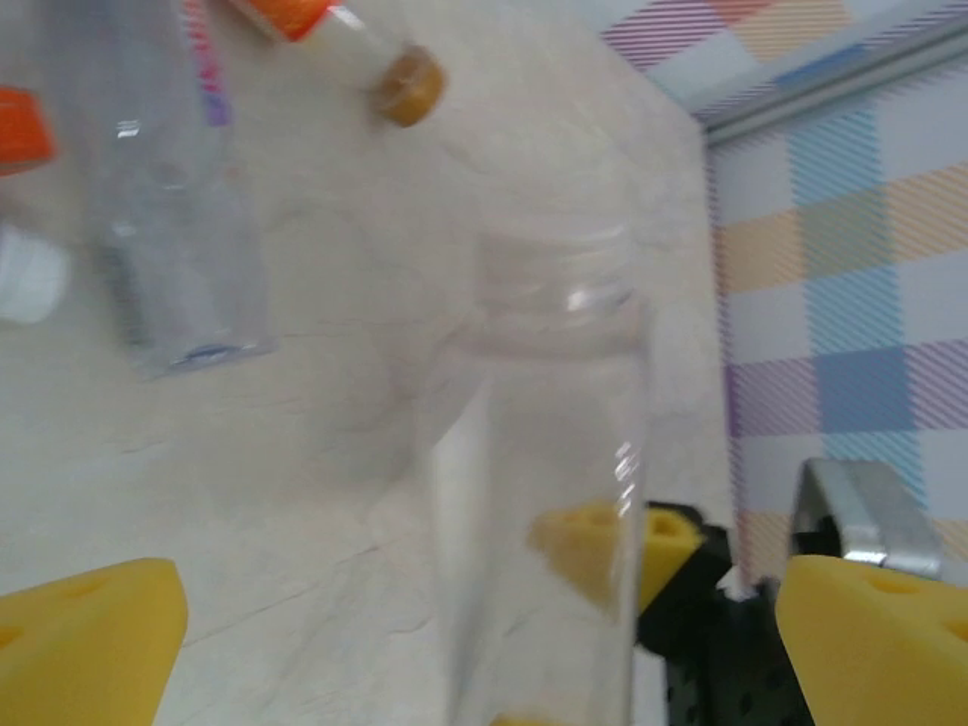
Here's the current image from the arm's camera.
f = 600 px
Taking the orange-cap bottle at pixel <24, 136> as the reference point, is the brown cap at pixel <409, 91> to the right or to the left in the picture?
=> Right
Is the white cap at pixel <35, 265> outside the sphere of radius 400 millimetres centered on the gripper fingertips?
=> Nope
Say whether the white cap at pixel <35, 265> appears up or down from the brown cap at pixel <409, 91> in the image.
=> Down
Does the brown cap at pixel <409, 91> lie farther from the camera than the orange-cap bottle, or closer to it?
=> Farther
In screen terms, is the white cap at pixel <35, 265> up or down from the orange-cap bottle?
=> Down
